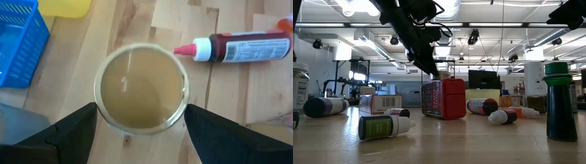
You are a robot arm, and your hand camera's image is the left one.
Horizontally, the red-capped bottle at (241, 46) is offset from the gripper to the right.
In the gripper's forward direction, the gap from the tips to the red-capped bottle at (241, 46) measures 3.4 inches.
